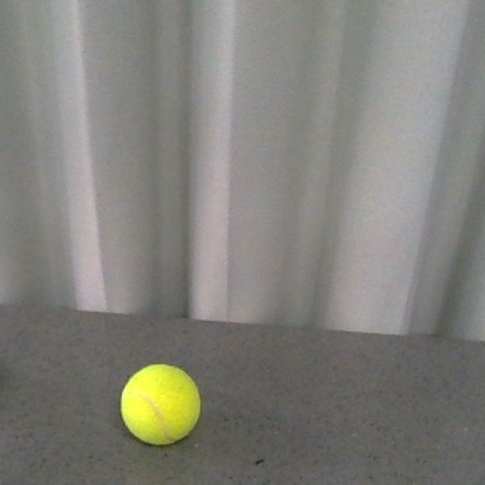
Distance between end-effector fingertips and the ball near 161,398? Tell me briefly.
Looks like 40.3 centimeters.
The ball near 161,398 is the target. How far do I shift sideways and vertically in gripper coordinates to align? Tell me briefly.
Move 2.8 centimeters left and 23.5 centimeters down.
